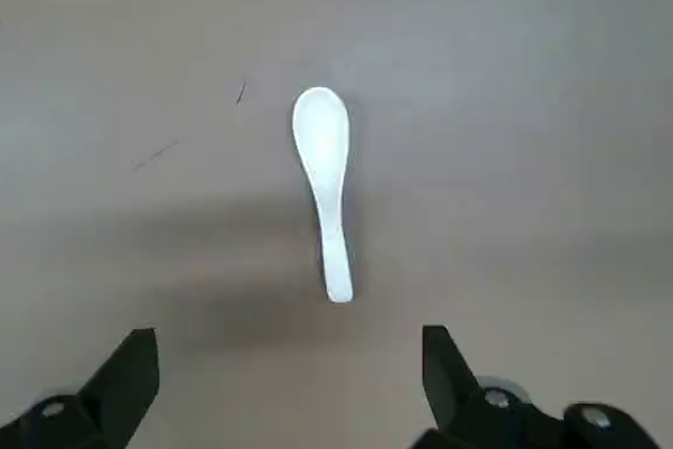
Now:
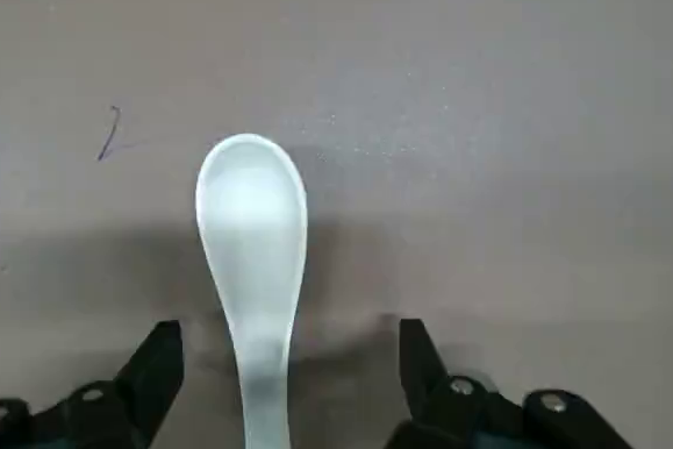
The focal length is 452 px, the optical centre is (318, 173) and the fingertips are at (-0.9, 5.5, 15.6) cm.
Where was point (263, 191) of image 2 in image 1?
[327, 121]
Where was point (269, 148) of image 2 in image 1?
[328, 95]
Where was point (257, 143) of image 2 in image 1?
[323, 92]
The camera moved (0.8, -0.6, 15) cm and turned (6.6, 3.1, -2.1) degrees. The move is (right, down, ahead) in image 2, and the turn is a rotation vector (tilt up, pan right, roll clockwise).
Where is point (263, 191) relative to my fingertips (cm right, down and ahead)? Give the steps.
In image 1: (327, 121)
Lens distortion: small
Corrected for the turn = (327, 121) rotated by (-6.6, -3.1, 2.1) degrees = (303, 173)
Parallax in x = 303 − 263 = 40 px
Pixels from centre = 303 − 318 = -15 px
Depth = (focal length × move right − pixels from centre × move ahead) ÷ parallax = (452 × 0.8 − (-15) × 15) ÷ 40 = (361.6 − (-225)) ÷ 40 = 586.6 ÷ 40 = 14.7 cm
Right of the camera = (x − centre x) × depth ÷ focal length = (263 − 318) × 14.7 ÷ 452 = -1.8 cm
Down from the camera = (y − centre y) × depth ÷ focal length = (191 − 173) × 14.7 ÷ 452 = 0.6 cm
Offset = (right, down, depth) − fingertips = (-1.8, 0.6, 14.7) − (-0.9, 5.5, 15.6) = (-0.9, -4.9, -0.9) cm
Is that point where the fingertips would close? no
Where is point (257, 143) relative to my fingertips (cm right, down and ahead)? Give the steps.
In image 1: (323, 92)
Lens distortion: small
Corrected for the turn = (323, 92) rotated by (-6.6, -3.1, 2.1) degrees = (301, 145)
Parallax in x = 301 − 257 = 44 px
Pixels from centre = 301 − 318 = -17 px
Depth = (focal length × move right − pixels from centre × move ahead) ÷ parallax = (452 × 0.8 − (-17) × 15) ÷ 44 = (361.6 − (-255)) ÷ 44 = 616.6 ÷ 44 = 14.0 cm
Right of the camera = (x − centre x) × depth ÷ focal length = (257 − 318) × 14.0 ÷ 452 = -1.9 cm
Down from the camera = (y − centre y) × depth ÷ focal length = (143 − 173) × 14.0 ÷ 452 = -0.9 cm
Offset = (right, down, depth) − fingertips = (-1.9, -0.9, 14.0) − (-0.9, 5.5, 15.6) = (-1.0, -6.4, -1.6) cm
Is that point where the fingertips would close? no
